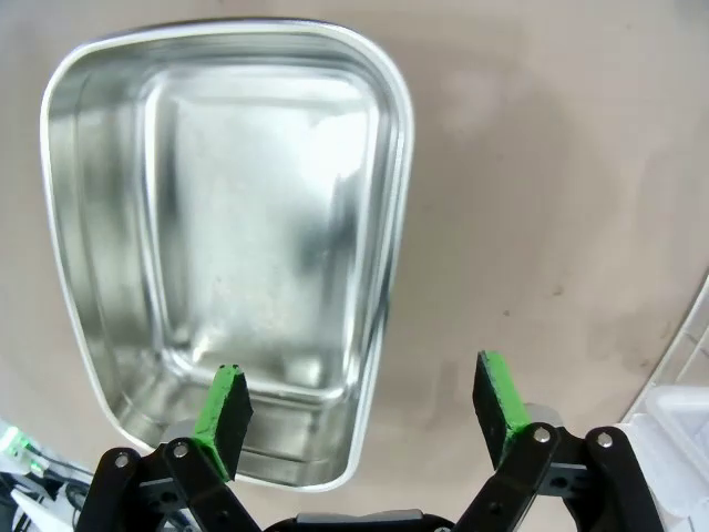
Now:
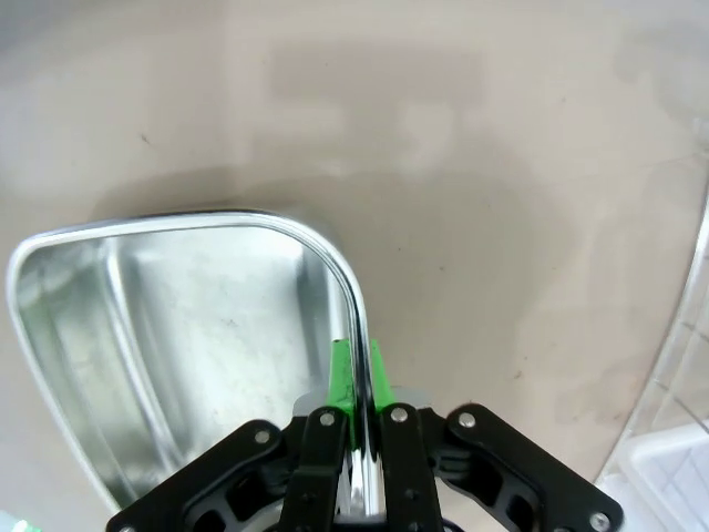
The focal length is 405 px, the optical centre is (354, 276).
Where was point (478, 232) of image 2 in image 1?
[534, 131]
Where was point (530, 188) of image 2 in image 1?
[587, 99]
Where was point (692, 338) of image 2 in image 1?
out of view
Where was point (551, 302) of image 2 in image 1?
[597, 218]
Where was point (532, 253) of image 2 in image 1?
[584, 163]
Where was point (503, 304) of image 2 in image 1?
[552, 211]
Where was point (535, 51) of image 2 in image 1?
out of view
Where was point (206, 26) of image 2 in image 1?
out of view
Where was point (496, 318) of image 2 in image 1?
[544, 225]
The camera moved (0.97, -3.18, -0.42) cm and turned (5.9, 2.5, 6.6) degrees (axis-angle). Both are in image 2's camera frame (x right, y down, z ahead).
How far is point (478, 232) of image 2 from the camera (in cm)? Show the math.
Same point in image 1: (534, 131)
Lens distortion: too large to triangulate
Depth ≈ 15.3 cm
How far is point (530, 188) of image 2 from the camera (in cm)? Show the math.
Same point in image 1: (587, 99)
Lens distortion: too large to triangulate
Depth ≈ 14.6 cm
